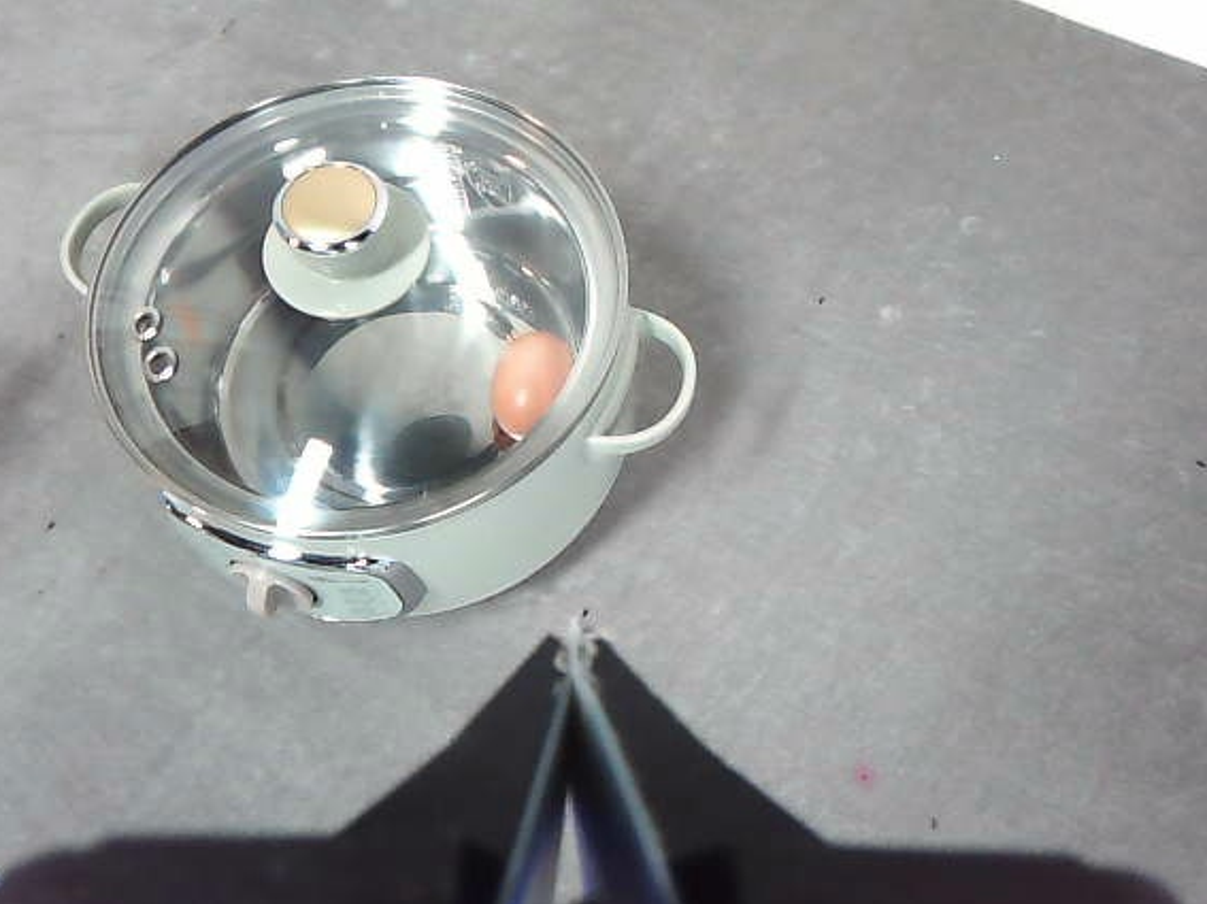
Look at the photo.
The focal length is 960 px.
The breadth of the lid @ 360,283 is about 23.4 centimeters.
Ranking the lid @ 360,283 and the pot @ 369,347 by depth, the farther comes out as the pot.
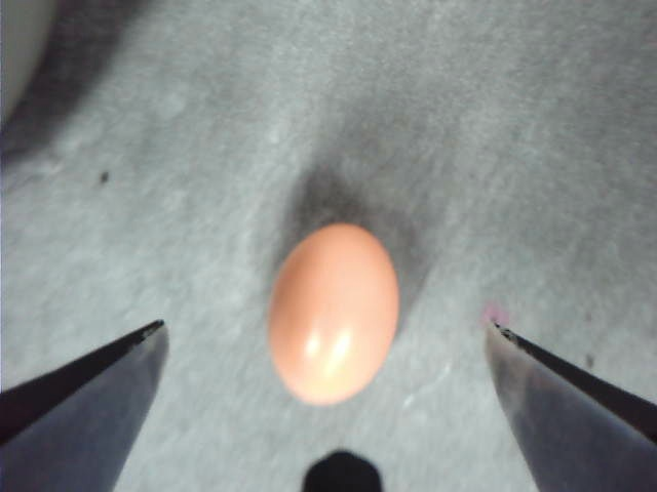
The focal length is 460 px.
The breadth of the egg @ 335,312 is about 4.3 centimeters.
